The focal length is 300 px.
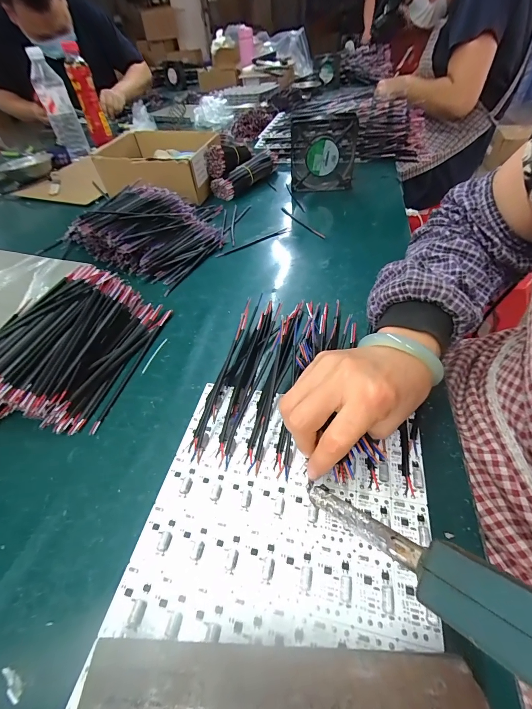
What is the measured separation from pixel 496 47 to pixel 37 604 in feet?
4.433

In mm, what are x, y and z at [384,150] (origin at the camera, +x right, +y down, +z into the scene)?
(271, -466, 694)

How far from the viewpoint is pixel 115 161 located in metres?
0.598

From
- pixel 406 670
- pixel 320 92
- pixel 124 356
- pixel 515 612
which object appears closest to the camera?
pixel 515 612

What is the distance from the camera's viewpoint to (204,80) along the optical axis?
190.9cm

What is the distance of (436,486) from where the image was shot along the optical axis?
0.234m

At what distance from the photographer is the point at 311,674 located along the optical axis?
0.521 feet

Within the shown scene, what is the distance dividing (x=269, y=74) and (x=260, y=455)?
181.4cm

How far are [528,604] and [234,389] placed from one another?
0.244 meters

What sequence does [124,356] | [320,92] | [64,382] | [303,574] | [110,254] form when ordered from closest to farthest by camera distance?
[303,574]
[64,382]
[124,356]
[110,254]
[320,92]

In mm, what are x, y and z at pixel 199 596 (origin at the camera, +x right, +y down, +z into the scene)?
(-43, 158, 198)

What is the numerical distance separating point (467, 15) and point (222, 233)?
0.931 metres

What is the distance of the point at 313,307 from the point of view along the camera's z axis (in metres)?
0.381

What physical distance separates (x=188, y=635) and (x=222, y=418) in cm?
15.1

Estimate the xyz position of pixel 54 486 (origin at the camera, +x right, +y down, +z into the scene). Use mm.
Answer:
(-180, 112, 258)

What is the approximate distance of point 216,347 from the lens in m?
0.352

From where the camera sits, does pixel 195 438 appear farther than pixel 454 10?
No

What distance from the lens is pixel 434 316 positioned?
254mm

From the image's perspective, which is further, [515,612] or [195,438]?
[195,438]

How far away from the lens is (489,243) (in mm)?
290

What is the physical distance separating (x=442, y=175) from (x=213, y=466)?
1.197 m

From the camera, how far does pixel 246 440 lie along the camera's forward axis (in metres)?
0.271

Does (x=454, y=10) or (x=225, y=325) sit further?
(x=454, y=10)
